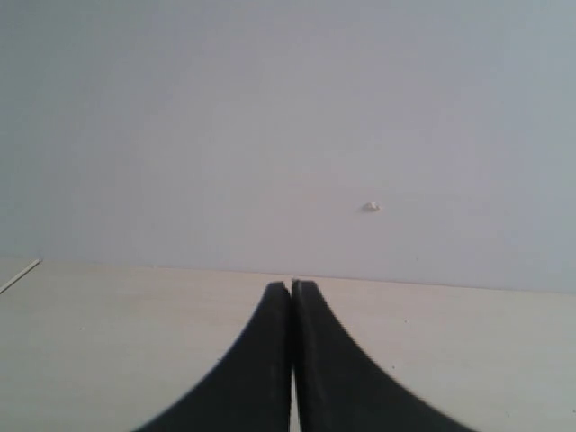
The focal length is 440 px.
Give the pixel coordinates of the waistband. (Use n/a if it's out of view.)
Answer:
n/a
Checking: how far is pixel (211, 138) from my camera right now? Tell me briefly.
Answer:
About 24.0 inches.
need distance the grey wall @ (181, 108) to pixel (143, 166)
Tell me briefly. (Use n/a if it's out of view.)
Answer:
Roughly 4.0 inches.
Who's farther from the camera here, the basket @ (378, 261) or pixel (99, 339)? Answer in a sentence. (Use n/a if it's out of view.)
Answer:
n/a
